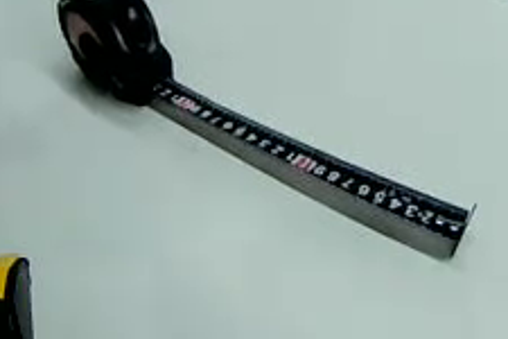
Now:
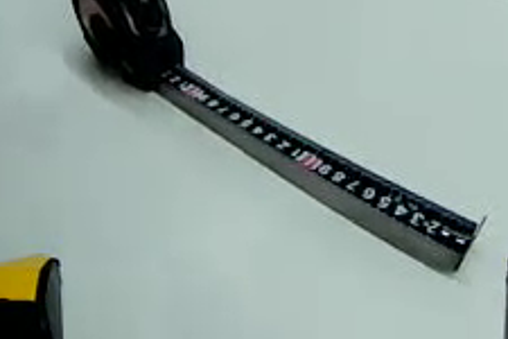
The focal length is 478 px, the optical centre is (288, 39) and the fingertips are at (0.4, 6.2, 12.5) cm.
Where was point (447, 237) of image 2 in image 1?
[441, 225]
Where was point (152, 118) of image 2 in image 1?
[145, 131]
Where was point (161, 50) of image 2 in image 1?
[151, 65]
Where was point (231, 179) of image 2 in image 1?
[225, 185]
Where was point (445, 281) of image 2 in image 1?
[441, 268]
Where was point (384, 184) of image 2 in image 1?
[378, 180]
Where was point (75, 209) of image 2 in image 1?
[68, 219]
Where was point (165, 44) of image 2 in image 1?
[155, 58]
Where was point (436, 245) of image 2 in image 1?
[432, 234]
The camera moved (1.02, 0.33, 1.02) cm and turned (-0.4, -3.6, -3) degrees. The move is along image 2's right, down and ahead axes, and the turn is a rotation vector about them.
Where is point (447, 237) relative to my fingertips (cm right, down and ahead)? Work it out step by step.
In image 1: (441, 225)
Lens distortion: too large to triangulate
Depth by eye ≈ 21.2 cm
Right of the camera ≈ 7.8 cm
Down from the camera ≈ 9.8 cm
From the fingertips = (right, down, depth) − fingertips = (7.8, 9.8, 21.2) − (0.4, 6.2, 12.5) = (7.4, 3.6, 8.7) cm
If I closed now, would that point be between the fingertips? no
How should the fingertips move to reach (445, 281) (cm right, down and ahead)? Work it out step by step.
In image 1: (441, 268)
Lens distortion: too large to triangulate
Depth by eye ≈ 20.7 cm
Right of the camera ≈ 7.8 cm
Down from the camera ≈ 12.1 cm
From the fingertips = (right, down, depth) − fingertips = (7.8, 12.1, 20.7) − (0.4, 6.2, 12.5) = (7.4, 5.9, 8.2) cm
If I closed now, would that point be between the fingertips? no
